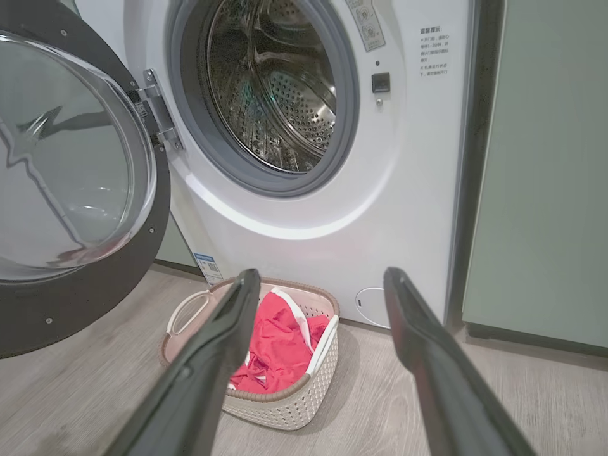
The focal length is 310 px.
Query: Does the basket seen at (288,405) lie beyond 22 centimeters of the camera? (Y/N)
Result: Y
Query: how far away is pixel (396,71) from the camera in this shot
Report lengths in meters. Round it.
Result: It's 0.39 meters away.
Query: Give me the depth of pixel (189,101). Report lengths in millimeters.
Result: Somewhere near 580 millimeters.
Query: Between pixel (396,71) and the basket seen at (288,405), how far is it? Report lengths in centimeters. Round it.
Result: I get 48 centimeters.
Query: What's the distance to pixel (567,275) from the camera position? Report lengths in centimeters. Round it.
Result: Close to 41 centimeters.
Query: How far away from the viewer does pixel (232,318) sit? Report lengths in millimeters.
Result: The camera is 85 millimeters from pixel (232,318).
